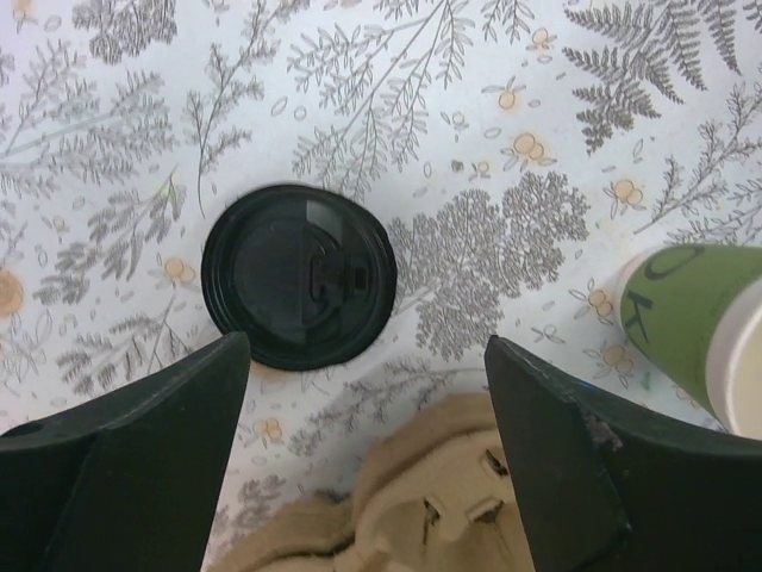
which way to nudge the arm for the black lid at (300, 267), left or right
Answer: I'd say left.
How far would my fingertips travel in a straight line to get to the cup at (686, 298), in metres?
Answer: approx 0.14m
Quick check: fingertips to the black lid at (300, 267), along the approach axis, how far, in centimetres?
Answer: Close to 8cm.
